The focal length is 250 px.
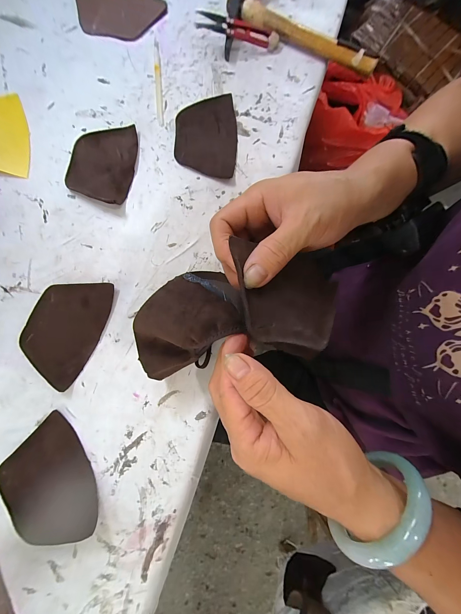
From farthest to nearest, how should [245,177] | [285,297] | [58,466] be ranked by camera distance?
1. [245,177]
2. [58,466]
3. [285,297]

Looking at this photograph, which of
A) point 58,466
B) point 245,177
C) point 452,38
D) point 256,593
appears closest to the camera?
point 58,466

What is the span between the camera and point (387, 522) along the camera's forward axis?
138 millimetres

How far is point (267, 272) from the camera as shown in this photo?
0.168 metres

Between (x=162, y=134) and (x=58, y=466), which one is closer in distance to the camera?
(x=58, y=466)

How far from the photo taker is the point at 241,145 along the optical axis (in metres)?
0.303

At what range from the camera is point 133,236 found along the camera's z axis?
0.272 m

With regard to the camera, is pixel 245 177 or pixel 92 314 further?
pixel 245 177

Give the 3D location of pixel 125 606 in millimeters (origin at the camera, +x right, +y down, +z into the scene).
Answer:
(-91, 260, 202)

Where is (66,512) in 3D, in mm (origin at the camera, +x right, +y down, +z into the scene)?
(-143, 178, 202)

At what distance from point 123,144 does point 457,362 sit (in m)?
0.387

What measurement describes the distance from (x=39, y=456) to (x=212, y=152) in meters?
0.364

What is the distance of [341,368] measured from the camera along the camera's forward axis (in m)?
0.308

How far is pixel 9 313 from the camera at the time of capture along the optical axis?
0.246 metres

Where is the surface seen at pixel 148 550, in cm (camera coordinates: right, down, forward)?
(-7.4, 21.9, 21.1)

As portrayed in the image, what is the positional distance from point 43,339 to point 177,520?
0.709 feet

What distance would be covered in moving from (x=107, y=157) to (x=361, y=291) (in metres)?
0.345

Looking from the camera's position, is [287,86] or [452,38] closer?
[287,86]

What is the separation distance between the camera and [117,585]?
0.205 m

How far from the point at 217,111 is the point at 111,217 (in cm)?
18.1

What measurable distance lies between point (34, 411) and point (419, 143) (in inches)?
16.83

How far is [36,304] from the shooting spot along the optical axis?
0.245 metres

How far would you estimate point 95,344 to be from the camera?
245 millimetres
